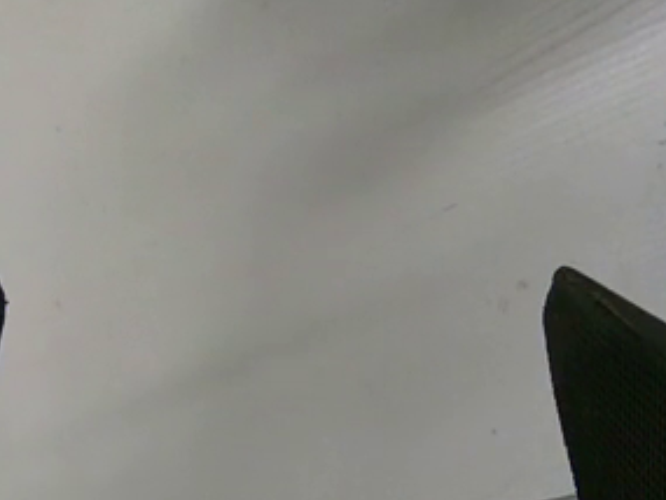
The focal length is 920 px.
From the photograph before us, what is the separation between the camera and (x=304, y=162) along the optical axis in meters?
0.50

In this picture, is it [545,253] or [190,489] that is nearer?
[545,253]

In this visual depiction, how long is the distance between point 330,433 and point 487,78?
0.23 meters

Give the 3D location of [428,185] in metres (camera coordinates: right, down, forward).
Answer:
(0.049, -0.033, 0.469)

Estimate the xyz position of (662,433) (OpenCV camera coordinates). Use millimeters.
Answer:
(36, 20, 102)

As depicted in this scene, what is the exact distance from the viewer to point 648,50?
40.0 centimetres

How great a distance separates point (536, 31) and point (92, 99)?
0.29m

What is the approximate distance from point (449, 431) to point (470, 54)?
0.20 m

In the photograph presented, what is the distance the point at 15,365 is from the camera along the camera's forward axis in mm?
672

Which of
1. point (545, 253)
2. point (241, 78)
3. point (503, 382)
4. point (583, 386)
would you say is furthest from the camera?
point (241, 78)

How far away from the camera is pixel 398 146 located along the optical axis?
18.60 inches

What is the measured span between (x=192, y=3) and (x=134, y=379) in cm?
25.2

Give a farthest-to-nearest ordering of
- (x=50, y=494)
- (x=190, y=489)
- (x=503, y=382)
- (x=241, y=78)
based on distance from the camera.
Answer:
1. (x=50, y=494)
2. (x=190, y=489)
3. (x=241, y=78)
4. (x=503, y=382)

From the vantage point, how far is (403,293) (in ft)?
1.62

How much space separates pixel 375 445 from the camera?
528 millimetres

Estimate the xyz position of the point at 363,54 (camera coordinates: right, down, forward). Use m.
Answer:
(0.016, -0.101, 0.469)

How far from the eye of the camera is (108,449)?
2.108ft

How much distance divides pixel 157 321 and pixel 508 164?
0.26m

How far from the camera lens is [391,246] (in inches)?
19.26

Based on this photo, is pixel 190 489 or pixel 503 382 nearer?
pixel 503 382

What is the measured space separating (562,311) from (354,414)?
0.40m

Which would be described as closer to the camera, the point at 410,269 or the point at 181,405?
the point at 410,269

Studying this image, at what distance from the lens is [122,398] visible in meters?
0.62
